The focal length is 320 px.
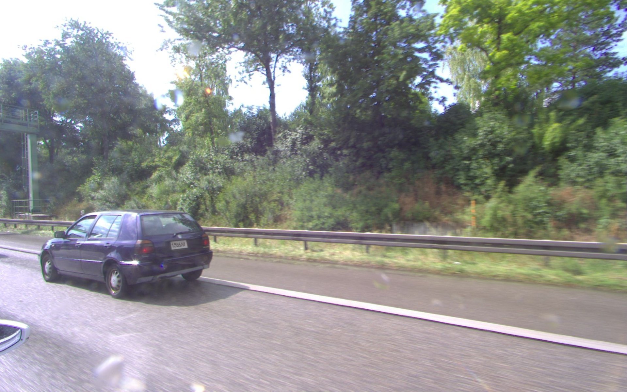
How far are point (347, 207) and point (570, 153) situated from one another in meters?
7.56

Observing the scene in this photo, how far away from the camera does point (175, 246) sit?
5.44 meters

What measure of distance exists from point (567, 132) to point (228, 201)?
45.2 feet

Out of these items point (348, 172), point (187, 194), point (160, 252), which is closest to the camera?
point (160, 252)

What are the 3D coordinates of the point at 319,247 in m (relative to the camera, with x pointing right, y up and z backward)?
(0.21, -1.57, -11.49)

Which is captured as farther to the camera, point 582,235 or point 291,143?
point 291,143

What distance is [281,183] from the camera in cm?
1602

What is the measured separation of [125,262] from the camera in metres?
4.98

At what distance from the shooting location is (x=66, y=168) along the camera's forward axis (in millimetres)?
33579

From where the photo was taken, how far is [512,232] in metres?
9.19

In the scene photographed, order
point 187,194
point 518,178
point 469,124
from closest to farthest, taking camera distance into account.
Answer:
point 518,178, point 469,124, point 187,194

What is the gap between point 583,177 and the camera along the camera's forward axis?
977 cm

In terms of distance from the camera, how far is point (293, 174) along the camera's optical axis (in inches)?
640

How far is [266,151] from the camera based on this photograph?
19651 mm

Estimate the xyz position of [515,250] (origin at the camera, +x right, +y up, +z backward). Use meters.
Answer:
(4.17, -0.96, -6.64)

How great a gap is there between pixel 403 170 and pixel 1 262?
13.4 m

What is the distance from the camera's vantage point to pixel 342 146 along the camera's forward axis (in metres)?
15.6

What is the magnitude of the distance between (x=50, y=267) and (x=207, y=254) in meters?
3.45

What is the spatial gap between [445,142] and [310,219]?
616 centimetres

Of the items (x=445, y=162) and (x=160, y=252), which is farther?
(x=445, y=162)

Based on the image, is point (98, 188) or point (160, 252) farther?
point (98, 188)

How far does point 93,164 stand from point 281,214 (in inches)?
982

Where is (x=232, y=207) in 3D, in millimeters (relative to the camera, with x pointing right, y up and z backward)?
(-3808, -239, -15039)
